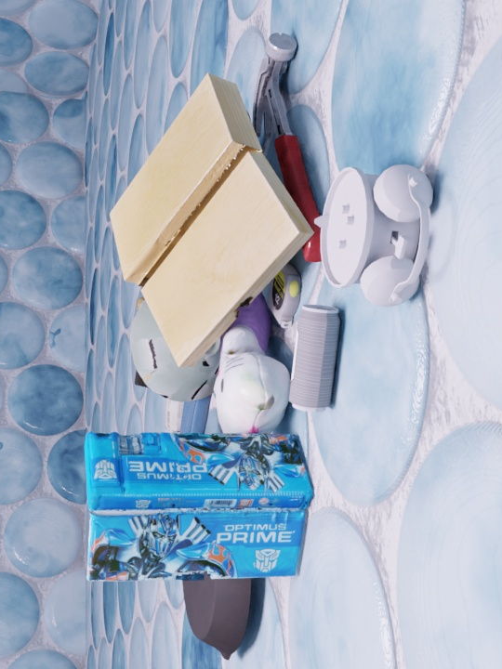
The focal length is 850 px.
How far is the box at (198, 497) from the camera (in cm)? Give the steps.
Edge pixels: (87, 502), (310, 502)
Real size parallel to the image plane ≈ 24.2 cm
Size in the image = 310 − 87 = 223 px
Distance from the camera = focal length × real size / size in the image = 850 × 24.2 / 223 = 92.2 cm
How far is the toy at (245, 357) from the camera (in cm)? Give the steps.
Edge pixels: (259, 295), (248, 434)
Real size parallel to the image plane ≈ 17.2 cm
Size in the image = √((259 − 248)² + (434 − 295)²) = 139 px
Distance from the camera = focal length × real size / size in the image = 850 × 17.2 / 139 = 105.2 cm
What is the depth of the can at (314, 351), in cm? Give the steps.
Edge pixels: (318, 305), (309, 411)
Real size parallel to the image plane ≈ 11.1 cm
Size in the image = √((318 − 309)² + (411 − 305)²) = 106 px
Distance from the camera = focal length × real size / size in the image = 850 × 11.1 / 106 = 89.0 cm
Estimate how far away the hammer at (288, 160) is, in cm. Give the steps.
Edge pixels: (275, 33), (306, 261)
Real size parallel to the image plane ≈ 27.3 cm
Size in the image = √((306 − 275)² + (261 − 33)²) = 230 px
Distance from the camera = focal length × real size / size in the image = 850 × 27.3 / 230 = 100.9 cm
